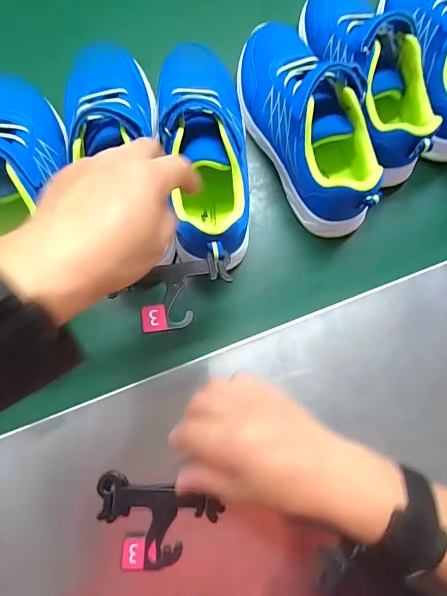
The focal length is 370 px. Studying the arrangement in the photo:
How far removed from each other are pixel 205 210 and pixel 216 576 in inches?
13.42

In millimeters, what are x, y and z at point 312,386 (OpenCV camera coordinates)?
(83, 83, 349)

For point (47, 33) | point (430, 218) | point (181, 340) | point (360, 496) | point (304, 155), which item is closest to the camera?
point (360, 496)

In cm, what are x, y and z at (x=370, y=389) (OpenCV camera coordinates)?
(14.2, 8.8, 36.0)

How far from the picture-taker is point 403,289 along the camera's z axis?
38.0 cm

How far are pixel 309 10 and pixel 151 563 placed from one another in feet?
1.905

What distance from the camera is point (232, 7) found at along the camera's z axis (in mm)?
842

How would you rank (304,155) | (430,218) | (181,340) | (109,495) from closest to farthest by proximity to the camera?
(109,495), (304,155), (181,340), (430,218)

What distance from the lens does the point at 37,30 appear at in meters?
0.728

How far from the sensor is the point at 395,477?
0.246 metres

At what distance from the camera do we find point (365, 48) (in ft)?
1.159

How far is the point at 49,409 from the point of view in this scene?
36.5cm

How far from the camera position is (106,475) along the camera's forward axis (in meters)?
0.322

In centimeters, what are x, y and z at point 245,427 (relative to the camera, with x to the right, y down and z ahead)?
(1.4, 8.4, 24.4)

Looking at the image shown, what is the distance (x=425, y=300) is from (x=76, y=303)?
0.345 meters

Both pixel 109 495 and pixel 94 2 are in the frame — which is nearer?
pixel 109 495

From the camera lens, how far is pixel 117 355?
1.284ft

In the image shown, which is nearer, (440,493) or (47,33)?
(440,493)

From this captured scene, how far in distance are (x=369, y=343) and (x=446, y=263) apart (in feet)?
0.402

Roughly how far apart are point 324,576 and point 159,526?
5.41 inches

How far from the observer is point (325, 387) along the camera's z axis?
0.350m

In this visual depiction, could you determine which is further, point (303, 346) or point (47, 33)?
point (47, 33)

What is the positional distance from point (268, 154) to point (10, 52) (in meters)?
0.632
